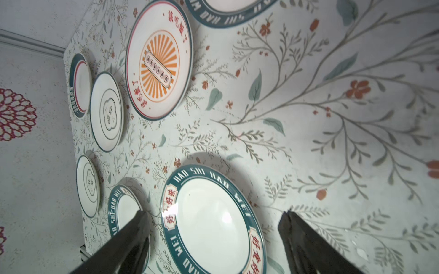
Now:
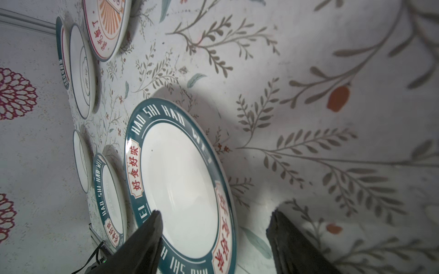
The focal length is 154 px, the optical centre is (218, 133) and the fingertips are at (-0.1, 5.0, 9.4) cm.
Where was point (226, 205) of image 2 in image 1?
[259, 243]
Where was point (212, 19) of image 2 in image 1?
[250, 127]
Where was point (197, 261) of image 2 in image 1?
out of view
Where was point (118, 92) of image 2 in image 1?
[151, 139]
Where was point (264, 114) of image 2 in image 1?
[282, 191]
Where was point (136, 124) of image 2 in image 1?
[179, 175]
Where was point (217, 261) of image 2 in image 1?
out of view
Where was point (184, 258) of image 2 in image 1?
out of view
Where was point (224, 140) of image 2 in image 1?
[254, 199]
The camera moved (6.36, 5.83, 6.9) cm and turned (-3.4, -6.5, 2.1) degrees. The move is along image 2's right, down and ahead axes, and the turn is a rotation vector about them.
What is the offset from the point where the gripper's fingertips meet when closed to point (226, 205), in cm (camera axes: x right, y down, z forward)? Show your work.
In image 1: (259, 243)
Lens distortion: small
With the camera's turn undone = (259, 243) rotated by (3.4, 6.5, -2.1) degrees = (280, 232)
Disparity in x = 280 - 226 = 54 px
Pixels from centre = 280 - 218 = 62 px
Depth = (focal length * move right - pixels from centre * move ahead) / disparity = (154 * 6.36 - 62 * 6.9) / 54 = (979.44 - 427.8) / 54 = 551.64 / 54 = 10.2 cm
Right of the camera: about 0.6 cm
Down from the camera: about 4.5 cm
Offset = (right, down, depth) - fingertips = (0.6, 4.5, 10.2) - (-0.1, 5.0, 9.4) = (0.7, -0.5, 0.8) cm
Between the fingers? maybe
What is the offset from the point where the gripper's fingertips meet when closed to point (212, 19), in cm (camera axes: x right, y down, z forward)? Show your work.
In image 1: (250, 127)
Lens distortion: small
With the camera's turn undone = (250, 127) rotated by (3.4, 6.5, -2.1) degrees = (269, 116)
Disparity in y = 116 - 19 = 97 px
Pixels from centre = 116 - 133 = -17 px
Depth = (focal length * move down - pixels from centre * move ahead) / disparity = (154 * 5.83 - (-17) * 6.9) / 97 = (897.82 - (-117.3)) / 97 = 1015.12 / 97 = 10.5 cm
Right of the camera: about -0.4 cm
Down from the camera: about -7.3 cm
Offset = (right, down, depth) - fingertips = (-0.4, -7.3, 10.5) - (-0.1, 5.0, 9.4) = (-0.3, -12.3, 1.1) cm
Between the fingers? no
